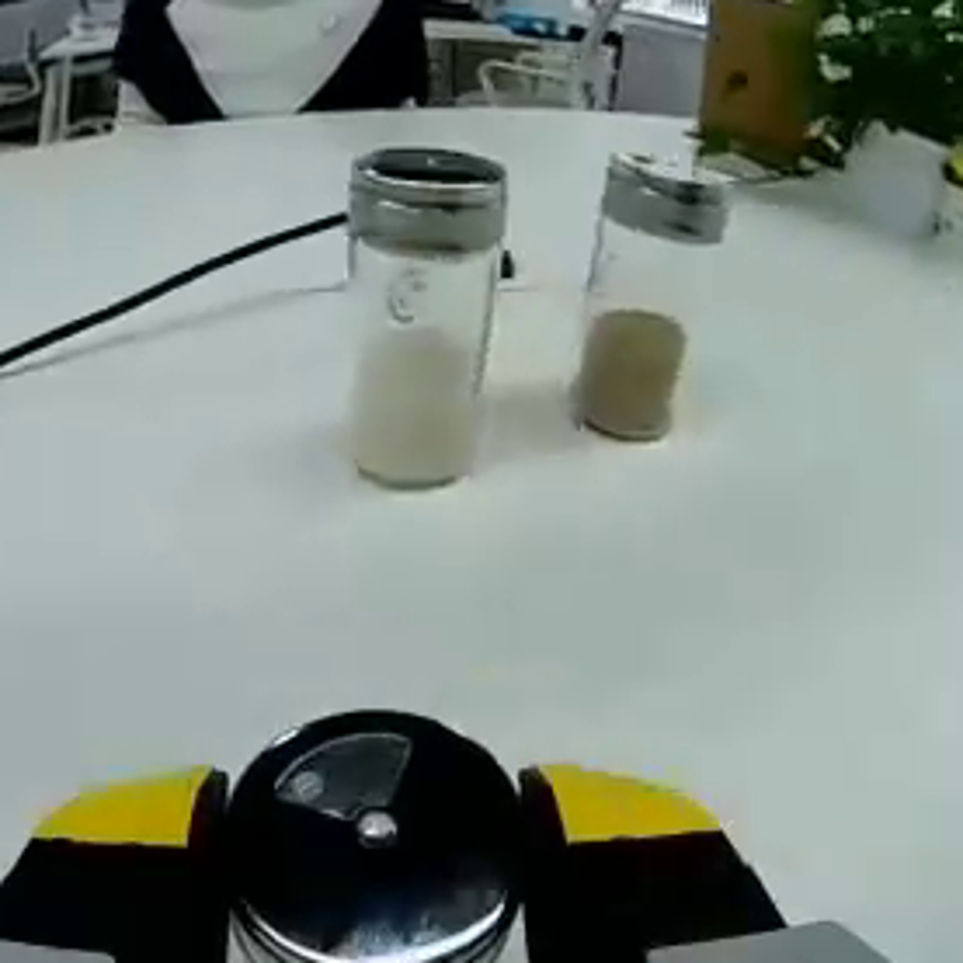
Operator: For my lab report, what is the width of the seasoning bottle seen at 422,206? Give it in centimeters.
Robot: 4.6 cm.
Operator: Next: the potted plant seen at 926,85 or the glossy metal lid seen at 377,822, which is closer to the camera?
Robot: The glossy metal lid.
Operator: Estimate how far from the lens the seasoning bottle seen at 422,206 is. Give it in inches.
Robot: 8.8 in.
